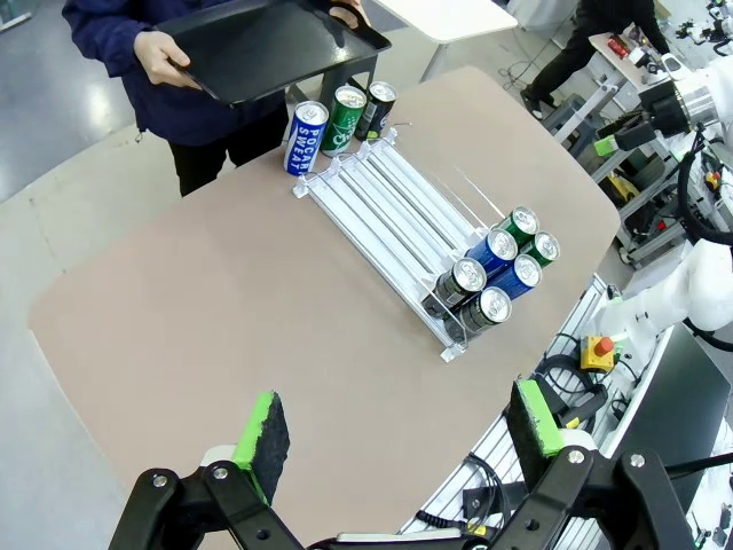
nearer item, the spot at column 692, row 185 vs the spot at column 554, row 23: the spot at column 692, row 185
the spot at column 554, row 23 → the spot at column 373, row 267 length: 13 ft
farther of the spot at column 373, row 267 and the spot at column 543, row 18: the spot at column 543, row 18
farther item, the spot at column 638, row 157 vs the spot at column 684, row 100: the spot at column 638, row 157
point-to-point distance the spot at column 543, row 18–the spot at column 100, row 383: 14 ft
